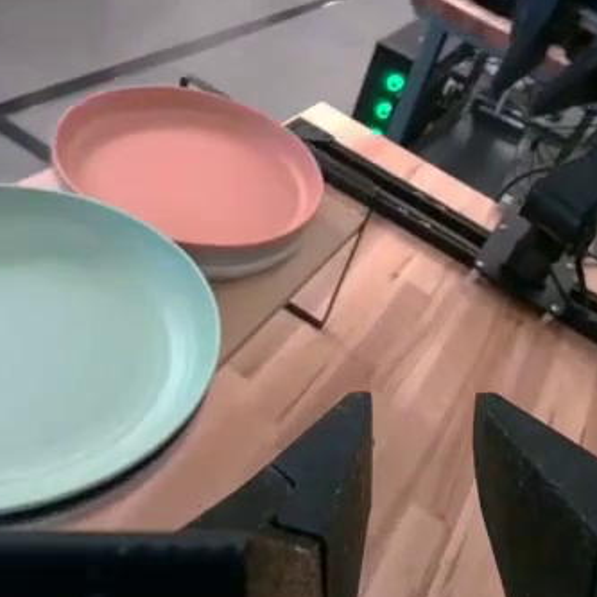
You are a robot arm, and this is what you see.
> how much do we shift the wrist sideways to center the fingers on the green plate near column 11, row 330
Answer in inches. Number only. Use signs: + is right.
-7.8
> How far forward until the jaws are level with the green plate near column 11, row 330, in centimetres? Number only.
17.8
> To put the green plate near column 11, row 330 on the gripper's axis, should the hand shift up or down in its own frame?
down
